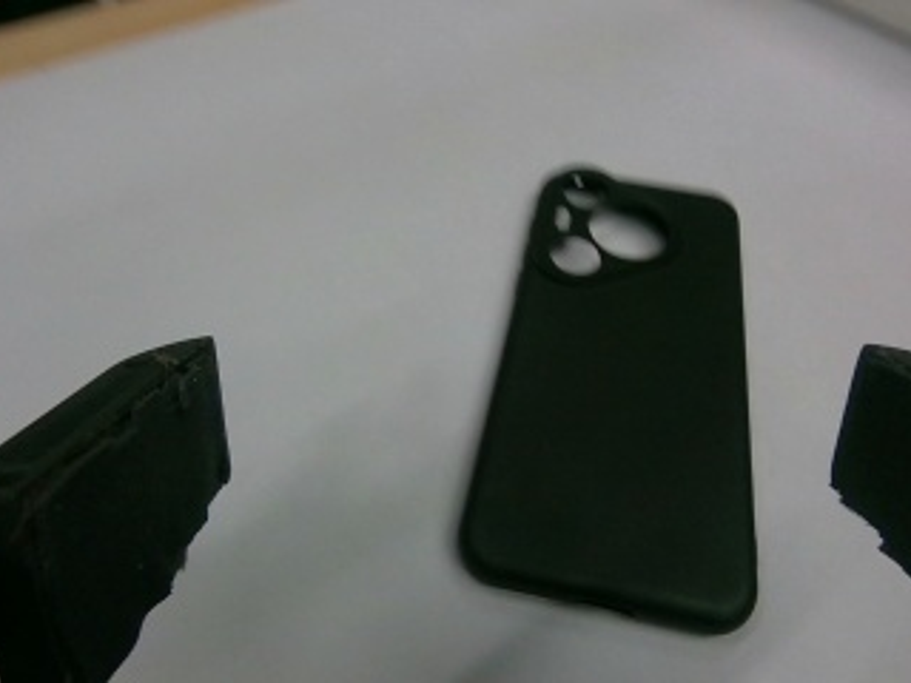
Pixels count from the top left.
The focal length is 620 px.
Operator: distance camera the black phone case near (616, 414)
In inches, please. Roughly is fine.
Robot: About 7 inches.
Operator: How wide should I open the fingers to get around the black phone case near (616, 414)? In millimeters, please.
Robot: About 76 millimeters.
